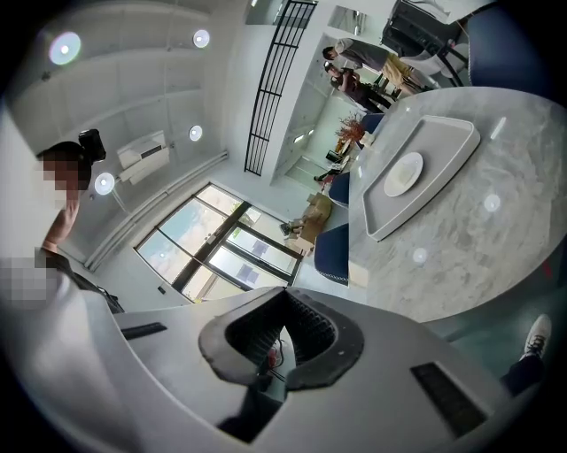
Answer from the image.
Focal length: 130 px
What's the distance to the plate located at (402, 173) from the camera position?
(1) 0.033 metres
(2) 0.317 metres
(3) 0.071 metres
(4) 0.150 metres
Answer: 2
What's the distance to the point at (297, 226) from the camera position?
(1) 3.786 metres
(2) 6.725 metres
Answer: 1
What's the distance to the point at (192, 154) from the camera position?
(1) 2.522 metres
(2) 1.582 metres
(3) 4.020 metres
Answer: 3
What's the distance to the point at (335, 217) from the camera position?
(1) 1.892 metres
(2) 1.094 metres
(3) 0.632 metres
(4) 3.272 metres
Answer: 4
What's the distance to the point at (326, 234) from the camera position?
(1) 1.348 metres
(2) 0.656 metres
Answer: 2
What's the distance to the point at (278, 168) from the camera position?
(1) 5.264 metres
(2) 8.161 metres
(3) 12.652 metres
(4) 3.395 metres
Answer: 1
